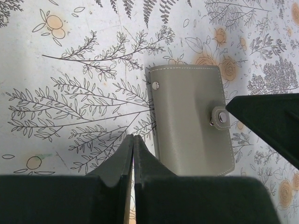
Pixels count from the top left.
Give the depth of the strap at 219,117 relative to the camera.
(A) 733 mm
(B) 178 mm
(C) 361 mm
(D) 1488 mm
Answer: B
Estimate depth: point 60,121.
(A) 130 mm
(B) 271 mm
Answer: A
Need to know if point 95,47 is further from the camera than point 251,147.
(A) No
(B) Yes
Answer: A
